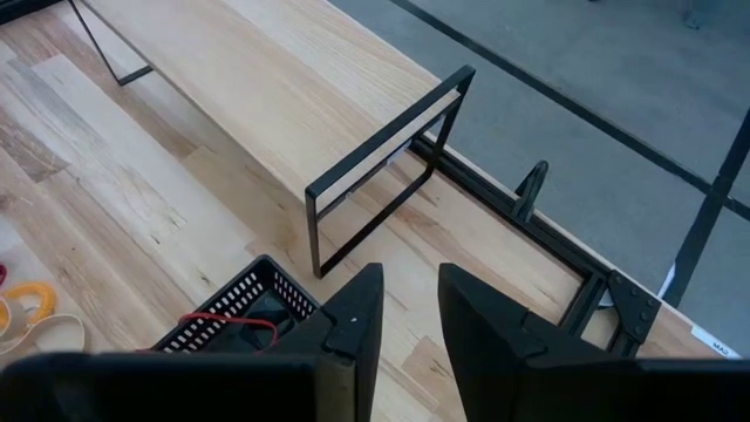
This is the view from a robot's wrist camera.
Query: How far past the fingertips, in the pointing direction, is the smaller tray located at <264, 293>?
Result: roughly 252 millimeters
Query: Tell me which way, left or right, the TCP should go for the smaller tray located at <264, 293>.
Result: left
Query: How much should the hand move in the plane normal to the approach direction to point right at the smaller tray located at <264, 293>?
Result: left by 130 millimeters, then down by 166 millimeters
